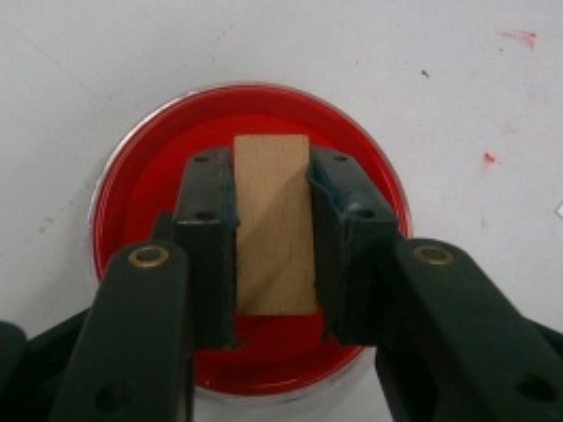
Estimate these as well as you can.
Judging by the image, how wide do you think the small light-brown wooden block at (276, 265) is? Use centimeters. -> Best guess: 1.2 cm.
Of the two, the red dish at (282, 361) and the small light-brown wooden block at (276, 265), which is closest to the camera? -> The small light-brown wooden block is nearer the lens.
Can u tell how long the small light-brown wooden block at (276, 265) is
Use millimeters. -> Probably 31 mm.
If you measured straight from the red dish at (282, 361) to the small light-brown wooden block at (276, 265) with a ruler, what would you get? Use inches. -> 1.5 in
